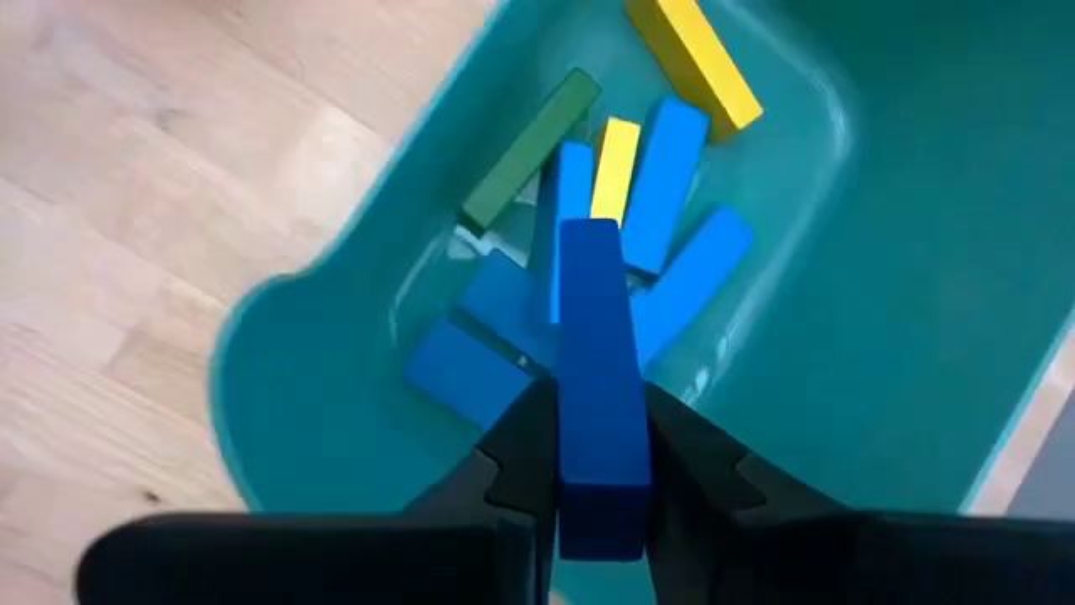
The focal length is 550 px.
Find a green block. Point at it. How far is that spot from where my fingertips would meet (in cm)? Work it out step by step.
Where the fingertips would meet: pixel (594, 398), depth ≈ 10.9 cm
Green block: pixel (573, 98), depth ≈ 22.4 cm
Forward = object depth - fingertip depth = 22.4 - 10.9 = 11.5 cm
Right of the fingertips ≈ 0.3 cm
Down from the fingertips ≈ -10.4 cm
Total distance = √(forward² + right² + down²) = √(11.5² + 0.3² + (-10.4)²) = 15.5 cm
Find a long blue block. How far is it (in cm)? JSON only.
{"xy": [607, 476], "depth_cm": 7.7}
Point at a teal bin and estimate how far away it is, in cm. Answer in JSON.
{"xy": [860, 355], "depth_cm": 20.9}
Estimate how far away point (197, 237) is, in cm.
22.0
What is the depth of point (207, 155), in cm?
22.0
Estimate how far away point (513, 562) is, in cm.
4.7
